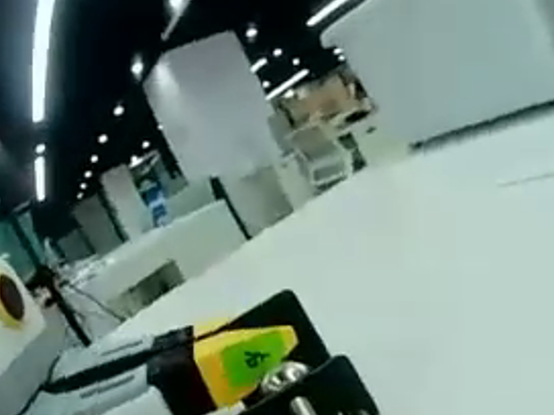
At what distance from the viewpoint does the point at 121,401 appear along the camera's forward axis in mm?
147

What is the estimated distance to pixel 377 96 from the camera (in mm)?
770

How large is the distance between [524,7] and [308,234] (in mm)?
438

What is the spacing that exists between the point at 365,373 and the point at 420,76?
0.613 metres

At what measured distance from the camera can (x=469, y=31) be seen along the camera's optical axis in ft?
1.857

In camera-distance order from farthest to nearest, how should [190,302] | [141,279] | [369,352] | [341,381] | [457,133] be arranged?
[141,279]
[457,133]
[190,302]
[369,352]
[341,381]

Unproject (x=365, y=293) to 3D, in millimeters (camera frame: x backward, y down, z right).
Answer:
(-270, 56, 57)

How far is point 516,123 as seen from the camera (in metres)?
0.530

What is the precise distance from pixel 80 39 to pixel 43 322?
4235 millimetres

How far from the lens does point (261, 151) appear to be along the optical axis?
4.319m

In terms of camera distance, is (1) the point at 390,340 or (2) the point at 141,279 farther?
(2) the point at 141,279

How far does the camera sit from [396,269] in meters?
0.281

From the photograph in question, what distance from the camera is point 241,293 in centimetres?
41.9

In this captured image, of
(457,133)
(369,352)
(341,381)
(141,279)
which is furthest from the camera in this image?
(141,279)

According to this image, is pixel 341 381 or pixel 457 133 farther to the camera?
pixel 457 133

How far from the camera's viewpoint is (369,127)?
2932 millimetres

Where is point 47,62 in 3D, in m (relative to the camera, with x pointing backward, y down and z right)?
(-3.257, -1.279, -2.059)

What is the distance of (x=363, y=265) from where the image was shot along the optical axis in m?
0.320

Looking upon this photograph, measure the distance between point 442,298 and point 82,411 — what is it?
0.599 feet

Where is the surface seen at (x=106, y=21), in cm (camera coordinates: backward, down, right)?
(-360.4, -176.0, -167.0)

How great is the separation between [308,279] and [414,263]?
4.26 inches

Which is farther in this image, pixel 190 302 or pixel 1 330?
pixel 190 302

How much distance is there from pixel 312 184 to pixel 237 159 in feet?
3.659
